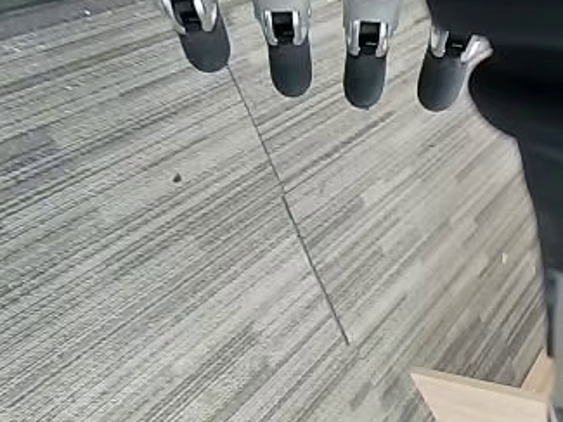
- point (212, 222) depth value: 76.9cm.
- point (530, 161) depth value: 6.2cm.
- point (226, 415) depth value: 76.1cm.
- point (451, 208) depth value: 119.2cm.
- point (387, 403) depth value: 100.2cm.
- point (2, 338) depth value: 59.2cm.
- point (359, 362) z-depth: 95.3cm.
